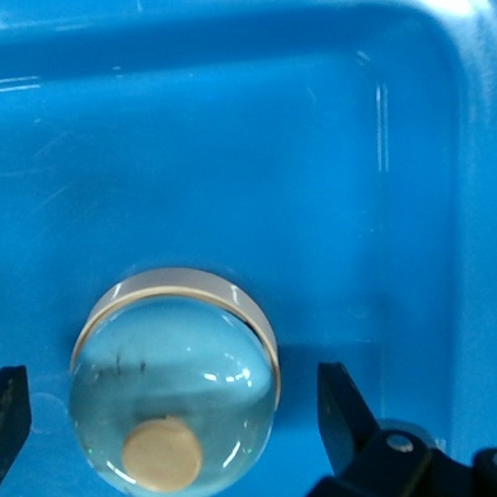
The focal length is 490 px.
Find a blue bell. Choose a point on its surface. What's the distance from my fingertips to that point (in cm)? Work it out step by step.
Where the fingertips would meet: pixel (172, 372), depth ~ 16.4 cm
Blue bell: pixel (174, 376), depth ~ 12.4 cm
Forward = object depth - fingertip depth = 12.4 - 16.4 = -4.0 cm
Right of the fingertips ~ 0.3 cm
Down from the fingertips ~ -1.4 cm
Total distance = sqrt(forward**2 + right**2 + down**2) = sqrt((-4.0)**2 + 0.3**2 + (-1.4)**2) = 4.2 cm
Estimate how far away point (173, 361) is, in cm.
12.5
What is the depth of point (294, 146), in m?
0.141
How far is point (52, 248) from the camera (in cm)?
15.4
